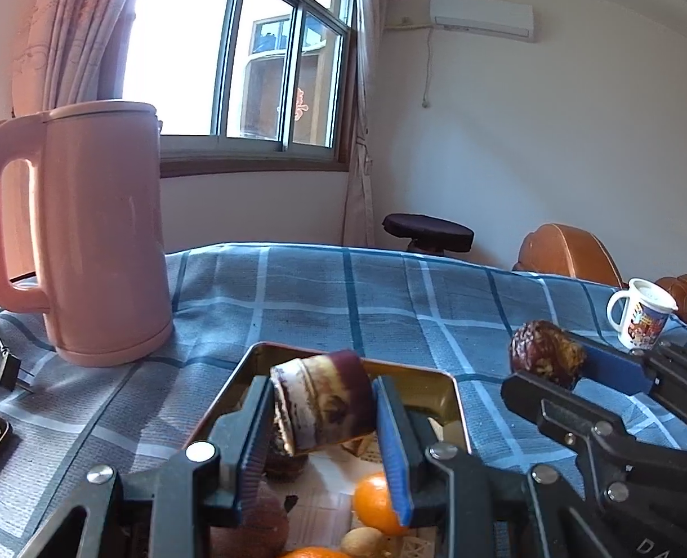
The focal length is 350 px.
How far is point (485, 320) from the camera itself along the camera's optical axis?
1.349 ft

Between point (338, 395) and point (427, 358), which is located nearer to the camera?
point (338, 395)

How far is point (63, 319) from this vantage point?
22.5 cm

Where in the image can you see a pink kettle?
(90, 235)

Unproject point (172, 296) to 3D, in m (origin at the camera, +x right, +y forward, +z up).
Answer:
(-0.202, 0.372, -0.019)

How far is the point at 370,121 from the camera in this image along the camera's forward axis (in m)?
2.40

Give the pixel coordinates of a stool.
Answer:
(428, 232)

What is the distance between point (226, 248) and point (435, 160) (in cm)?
233.5

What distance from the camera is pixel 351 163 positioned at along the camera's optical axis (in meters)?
2.38

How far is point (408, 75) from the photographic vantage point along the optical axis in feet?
7.54

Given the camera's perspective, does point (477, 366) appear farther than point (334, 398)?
Yes

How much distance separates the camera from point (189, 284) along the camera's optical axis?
381 mm

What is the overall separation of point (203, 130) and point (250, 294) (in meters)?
1.21

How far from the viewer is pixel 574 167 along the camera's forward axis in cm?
199.8

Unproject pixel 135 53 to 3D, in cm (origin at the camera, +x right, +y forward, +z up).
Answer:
(-69.0, 83.0, 79.1)

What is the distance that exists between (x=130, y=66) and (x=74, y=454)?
3.981 feet

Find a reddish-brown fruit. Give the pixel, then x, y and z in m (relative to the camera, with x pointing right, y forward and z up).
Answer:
[254,533], at (-0.036, 0.113, -0.107)

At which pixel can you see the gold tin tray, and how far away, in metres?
(423, 387), 0.244 metres

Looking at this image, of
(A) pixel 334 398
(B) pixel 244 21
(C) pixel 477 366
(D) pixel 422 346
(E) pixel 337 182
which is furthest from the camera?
(E) pixel 337 182

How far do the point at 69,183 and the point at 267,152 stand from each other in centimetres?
156.5

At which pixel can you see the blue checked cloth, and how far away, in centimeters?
[333, 297], 39.3 centimeters

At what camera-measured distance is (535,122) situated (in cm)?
203.2
